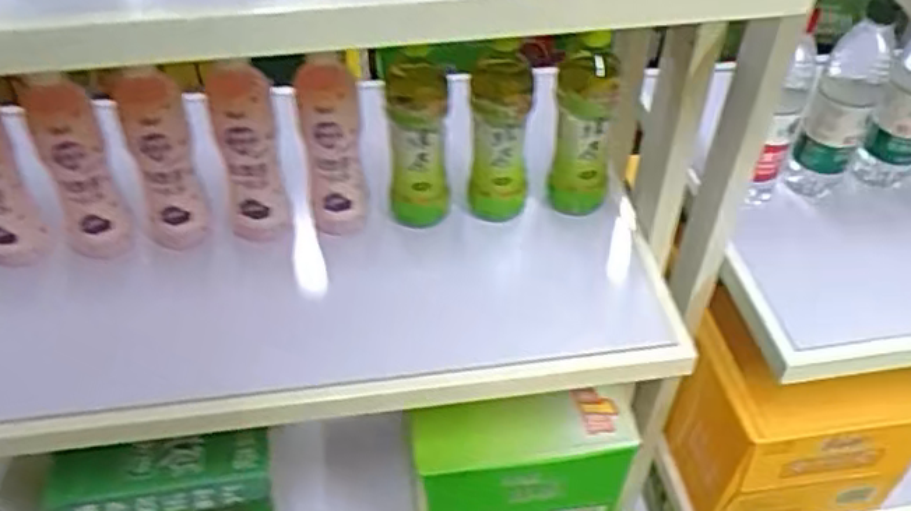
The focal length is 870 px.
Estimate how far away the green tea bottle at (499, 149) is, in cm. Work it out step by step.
Edge pixels: (503, 58), (494, 222)
Actual size: about 17.3 cm
Size in the image = sqrt((503 - 494)^2 + (222 - 58)^2) = 164 px
Depth = focal length * actual size / size in the image = 870 * 17.3 / 164 = 91.8 cm
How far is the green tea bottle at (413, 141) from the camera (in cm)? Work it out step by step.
Edge pixels: (414, 56), (418, 228)
Actual size: about 17.8 cm
Size in the image = sqrt((418 - 414)^2 + (228 - 56)^2) = 172 px
Depth = focal length * actual size / size in the image = 870 * 17.8 / 172 = 90.0 cm
